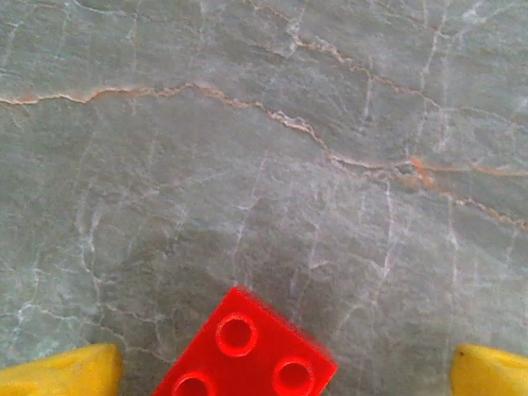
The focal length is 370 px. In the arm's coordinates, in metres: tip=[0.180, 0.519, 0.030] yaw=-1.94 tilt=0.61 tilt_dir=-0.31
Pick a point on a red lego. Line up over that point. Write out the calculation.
Red lego: pixel (243, 385)
Spot straight below the gripper: (287, 362)
Offset right in the image ≈ -0.010 m
Offset up in the image ≈ -0.003 m
Image right, in the arm's axes = (cos(yaw), sin(yaw)) = (cos(-1.94), sin(-1.94)) = (-0.361, -0.933)
Image up, in the arm's axes = (-sin(yaw), cos(yaw)) = (0.933, -0.361)
Move = offset right × image right + offset up × image up = -0.010 × (-0.361, -0.933) + (-0.003) × (0.933, -0.361) = (0.001, 0.010) m
New position = tip + move = (0.180, 0.519) + (0.001, 0.010) = (0.181, 0.529) m
Length of the move = √(0.001² + 0.010²) = 0.010 m
Lined up before moving (within 0.02 m)? 0.010 < 0.02, so yes
